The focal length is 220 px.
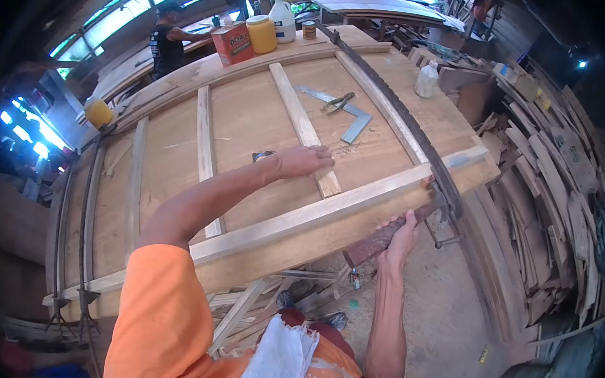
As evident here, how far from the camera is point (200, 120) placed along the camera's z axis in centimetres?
64.9

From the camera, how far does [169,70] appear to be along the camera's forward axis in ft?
5.398

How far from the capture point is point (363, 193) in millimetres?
498

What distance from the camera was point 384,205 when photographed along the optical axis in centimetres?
53.5

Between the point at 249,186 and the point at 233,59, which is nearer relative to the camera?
the point at 249,186

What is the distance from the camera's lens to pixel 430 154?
1.734ft

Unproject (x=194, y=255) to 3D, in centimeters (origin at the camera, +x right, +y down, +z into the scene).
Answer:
(-25.6, 15.3, 45.4)

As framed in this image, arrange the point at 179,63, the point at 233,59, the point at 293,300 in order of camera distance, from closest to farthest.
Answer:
the point at 233,59 → the point at 293,300 → the point at 179,63

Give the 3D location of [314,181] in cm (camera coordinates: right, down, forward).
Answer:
(3.1, -1.8, 56.1)

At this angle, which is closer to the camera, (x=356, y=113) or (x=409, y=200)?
(x=409, y=200)

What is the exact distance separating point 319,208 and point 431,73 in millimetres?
663

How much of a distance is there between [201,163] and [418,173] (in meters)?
0.593

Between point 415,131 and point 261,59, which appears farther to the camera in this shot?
point 261,59

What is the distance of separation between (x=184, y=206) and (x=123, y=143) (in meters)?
0.798

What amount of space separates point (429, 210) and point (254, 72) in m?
0.824

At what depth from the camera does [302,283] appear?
1421 millimetres

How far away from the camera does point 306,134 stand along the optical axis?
0.594 metres

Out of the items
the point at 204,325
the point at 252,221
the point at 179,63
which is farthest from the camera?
the point at 179,63

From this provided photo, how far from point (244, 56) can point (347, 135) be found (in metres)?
0.827

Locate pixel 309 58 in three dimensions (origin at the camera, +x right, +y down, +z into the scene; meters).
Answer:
(0.031, -0.560, 0.813)

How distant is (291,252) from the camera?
1.615 feet

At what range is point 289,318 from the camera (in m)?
0.879

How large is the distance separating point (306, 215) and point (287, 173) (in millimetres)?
101
